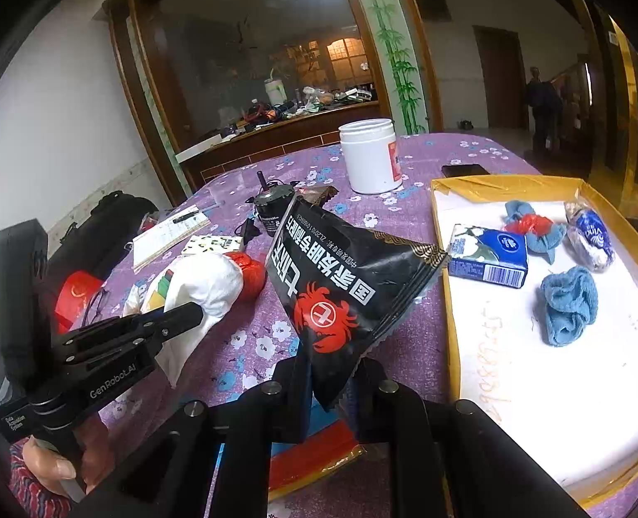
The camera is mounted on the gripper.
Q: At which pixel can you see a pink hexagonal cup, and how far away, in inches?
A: not found
